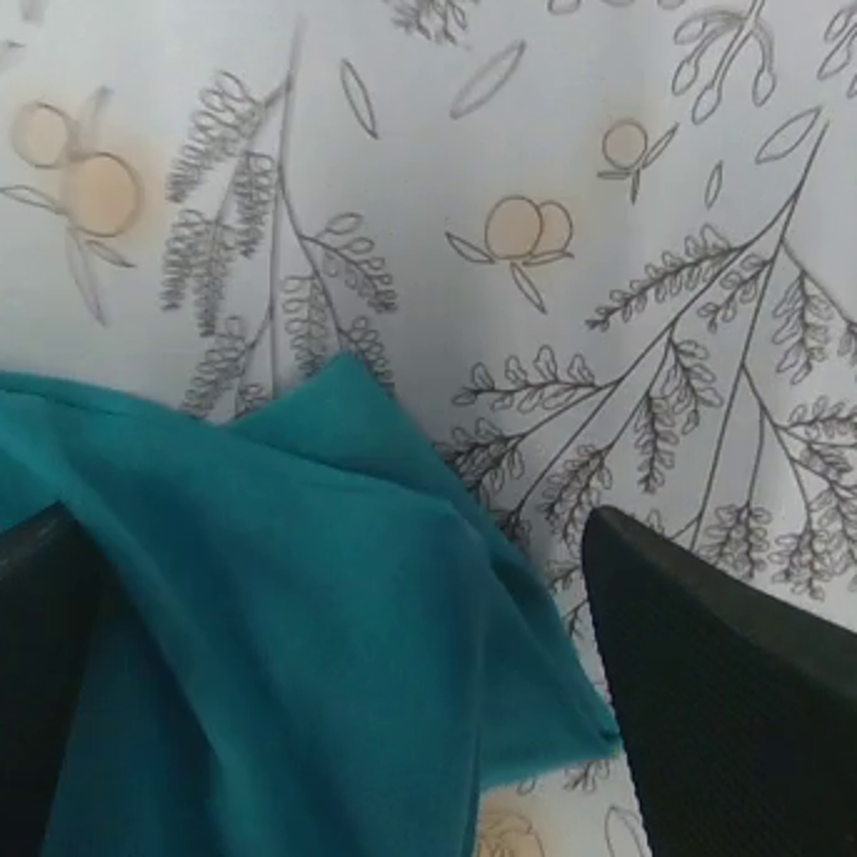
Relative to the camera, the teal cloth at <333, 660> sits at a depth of 13.8 cm.
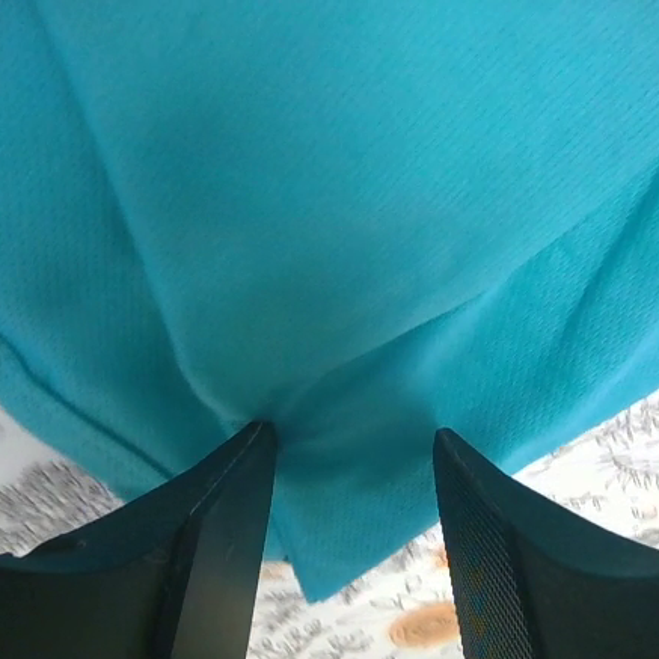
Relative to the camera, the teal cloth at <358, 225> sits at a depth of 11.7 cm.
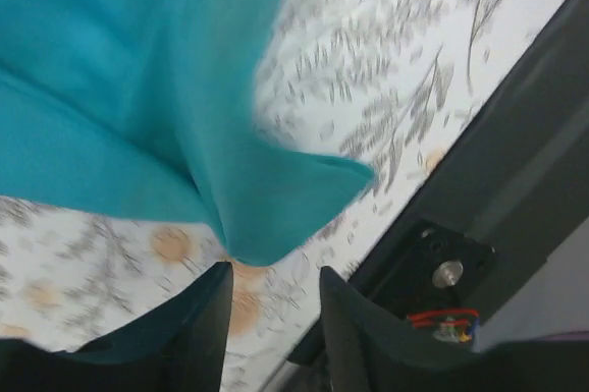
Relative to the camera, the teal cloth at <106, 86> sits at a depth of 14.3 cm.
